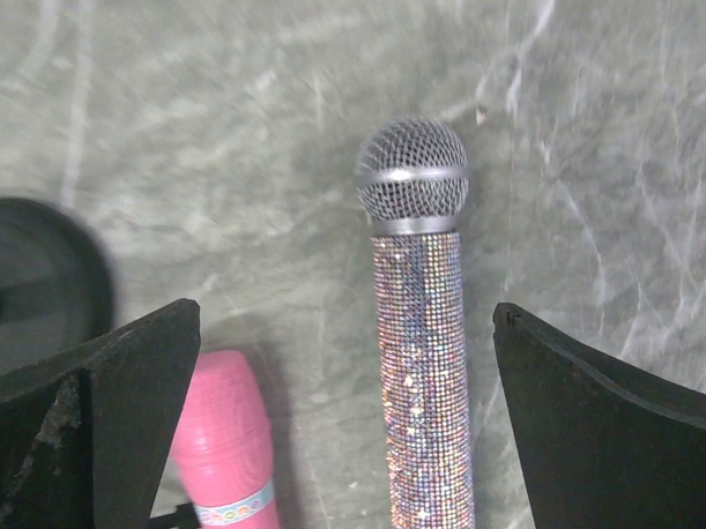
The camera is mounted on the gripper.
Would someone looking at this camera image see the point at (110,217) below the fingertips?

No

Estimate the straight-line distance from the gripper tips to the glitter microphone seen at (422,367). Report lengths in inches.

About 3in

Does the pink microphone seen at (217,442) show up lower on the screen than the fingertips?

Yes

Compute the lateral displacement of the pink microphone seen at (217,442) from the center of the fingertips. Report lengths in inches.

Left 2in

